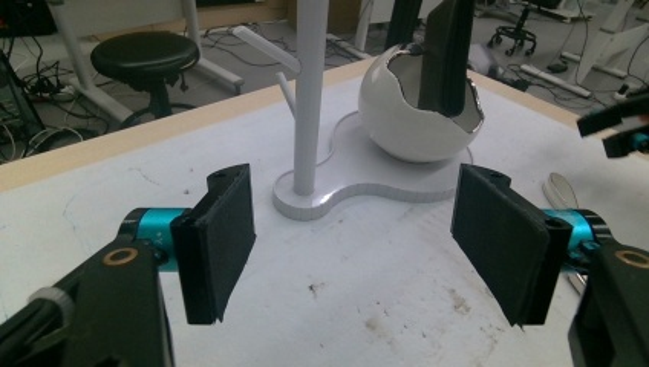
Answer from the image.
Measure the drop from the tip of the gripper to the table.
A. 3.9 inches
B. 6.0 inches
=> B.
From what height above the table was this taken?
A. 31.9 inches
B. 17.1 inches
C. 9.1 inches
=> C.
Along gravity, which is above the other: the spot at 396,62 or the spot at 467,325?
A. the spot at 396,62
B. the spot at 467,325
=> A.
